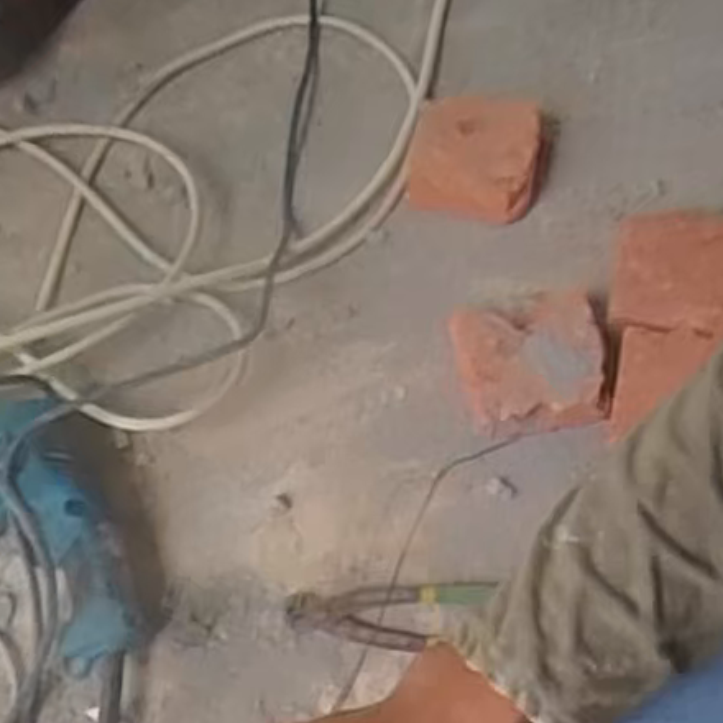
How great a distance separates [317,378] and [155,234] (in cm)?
18.4

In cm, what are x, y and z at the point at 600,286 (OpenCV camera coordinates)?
(19.8, -6.1, 91.6)

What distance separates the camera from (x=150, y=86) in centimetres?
100.3

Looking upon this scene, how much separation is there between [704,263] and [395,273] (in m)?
0.243

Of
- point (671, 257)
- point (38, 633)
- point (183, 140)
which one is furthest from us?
point (183, 140)

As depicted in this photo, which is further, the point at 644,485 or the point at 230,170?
the point at 230,170

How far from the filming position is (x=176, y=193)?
93.8 centimetres

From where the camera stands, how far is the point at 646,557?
1.306ft

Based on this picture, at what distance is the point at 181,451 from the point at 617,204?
42.3 cm

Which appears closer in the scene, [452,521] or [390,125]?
[452,521]

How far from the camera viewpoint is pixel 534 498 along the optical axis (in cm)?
81.4

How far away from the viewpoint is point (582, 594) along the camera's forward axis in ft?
1.300

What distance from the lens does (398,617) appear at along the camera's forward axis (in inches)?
30.06

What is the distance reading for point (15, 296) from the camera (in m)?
0.919

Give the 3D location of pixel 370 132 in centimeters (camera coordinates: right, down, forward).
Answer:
(0.9, -19.8, 98.5)

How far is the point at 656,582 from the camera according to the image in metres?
0.399

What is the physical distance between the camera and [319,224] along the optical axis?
929 millimetres

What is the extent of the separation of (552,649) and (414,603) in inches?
14.92

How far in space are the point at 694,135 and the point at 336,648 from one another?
1.834 ft

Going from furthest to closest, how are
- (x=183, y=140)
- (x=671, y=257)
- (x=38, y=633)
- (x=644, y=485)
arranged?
(x=183, y=140)
(x=671, y=257)
(x=38, y=633)
(x=644, y=485)

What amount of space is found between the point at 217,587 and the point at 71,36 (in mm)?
518

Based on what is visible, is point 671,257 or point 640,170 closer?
point 671,257

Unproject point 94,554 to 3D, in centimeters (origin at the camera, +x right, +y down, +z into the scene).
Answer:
(-18.4, 13.4, 75.6)
